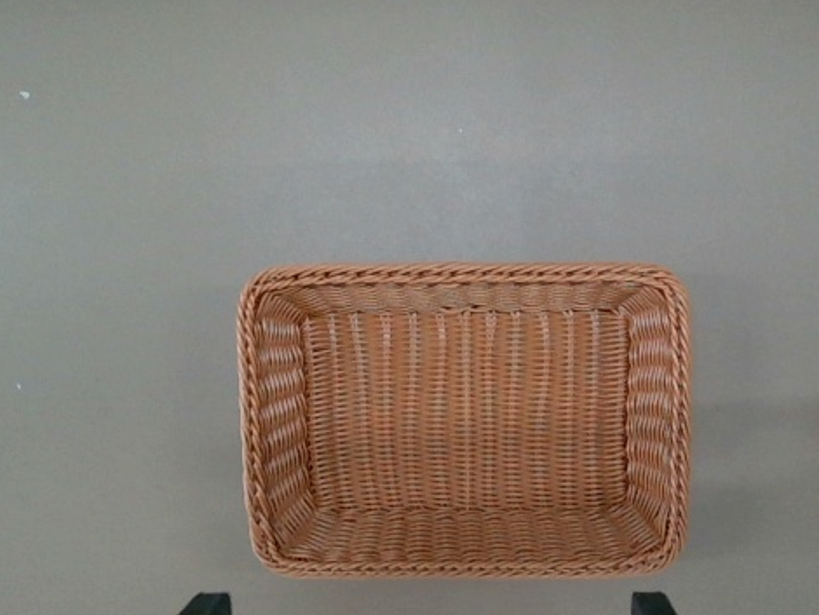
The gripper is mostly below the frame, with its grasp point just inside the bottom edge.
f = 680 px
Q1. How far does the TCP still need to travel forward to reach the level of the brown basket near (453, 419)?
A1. approx. 40.9 cm

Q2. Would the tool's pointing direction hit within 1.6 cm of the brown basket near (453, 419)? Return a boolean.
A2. false

